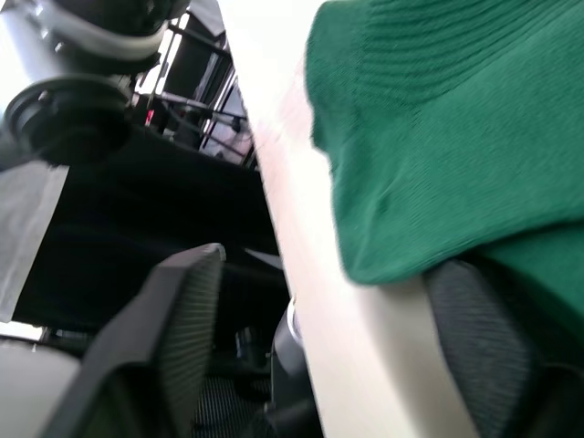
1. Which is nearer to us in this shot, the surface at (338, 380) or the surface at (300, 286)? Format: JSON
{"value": "surface at (338, 380)"}
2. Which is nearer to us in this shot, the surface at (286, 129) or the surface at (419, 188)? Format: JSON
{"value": "surface at (419, 188)"}
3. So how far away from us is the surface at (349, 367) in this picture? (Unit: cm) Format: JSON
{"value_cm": 11.8}
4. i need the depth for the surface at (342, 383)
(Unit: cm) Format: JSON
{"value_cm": 11.9}
